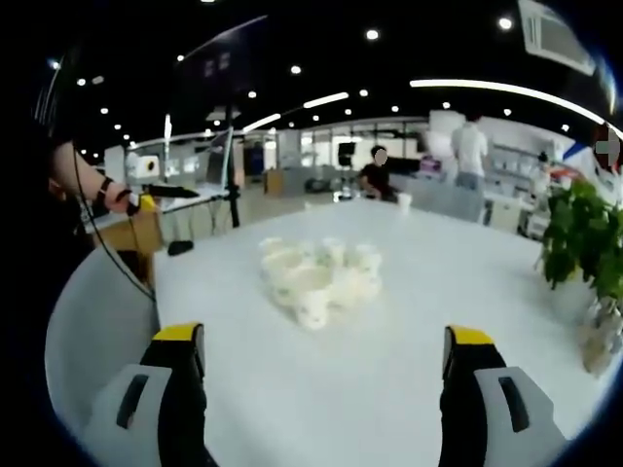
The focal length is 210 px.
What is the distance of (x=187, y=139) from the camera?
4.647m

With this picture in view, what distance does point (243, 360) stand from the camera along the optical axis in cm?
23.5

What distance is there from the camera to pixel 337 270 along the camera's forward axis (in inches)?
13.94

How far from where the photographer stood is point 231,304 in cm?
35.3

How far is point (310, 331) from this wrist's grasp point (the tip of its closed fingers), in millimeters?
196

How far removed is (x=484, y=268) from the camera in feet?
1.449

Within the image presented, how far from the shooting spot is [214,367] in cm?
21.5

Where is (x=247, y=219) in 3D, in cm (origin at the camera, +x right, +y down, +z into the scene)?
(-139.1, -32.7, 372.1)

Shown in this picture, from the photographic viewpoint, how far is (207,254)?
1.819 feet

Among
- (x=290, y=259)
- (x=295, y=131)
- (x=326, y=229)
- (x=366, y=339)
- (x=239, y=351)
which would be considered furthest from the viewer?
(x=295, y=131)

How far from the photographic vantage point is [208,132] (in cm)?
496.5

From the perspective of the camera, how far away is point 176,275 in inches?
16.91

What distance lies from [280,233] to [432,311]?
54.3 centimetres

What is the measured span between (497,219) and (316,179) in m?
4.692

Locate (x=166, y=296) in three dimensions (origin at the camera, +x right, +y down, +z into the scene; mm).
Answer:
(-343, 132, 350)

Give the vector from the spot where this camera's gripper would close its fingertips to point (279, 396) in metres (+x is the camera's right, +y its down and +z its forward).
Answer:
(-0.061, 0.135, 0.061)

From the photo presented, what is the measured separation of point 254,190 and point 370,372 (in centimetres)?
618.6

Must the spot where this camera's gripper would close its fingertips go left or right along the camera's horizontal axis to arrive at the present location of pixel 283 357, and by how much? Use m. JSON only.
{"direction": "left", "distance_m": 0.064}

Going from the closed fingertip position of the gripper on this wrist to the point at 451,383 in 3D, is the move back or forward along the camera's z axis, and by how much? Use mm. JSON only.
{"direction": "back", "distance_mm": 73}

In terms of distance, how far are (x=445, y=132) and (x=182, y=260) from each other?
5312 mm

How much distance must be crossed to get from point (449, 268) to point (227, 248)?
2.106ft

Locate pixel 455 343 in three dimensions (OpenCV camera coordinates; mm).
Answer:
(64, 52, 74)

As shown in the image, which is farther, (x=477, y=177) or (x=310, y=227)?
(x=477, y=177)

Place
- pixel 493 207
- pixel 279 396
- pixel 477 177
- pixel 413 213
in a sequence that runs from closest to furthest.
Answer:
pixel 279 396 → pixel 413 213 → pixel 477 177 → pixel 493 207

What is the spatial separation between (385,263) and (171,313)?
502mm

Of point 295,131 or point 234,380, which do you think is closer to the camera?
point 234,380
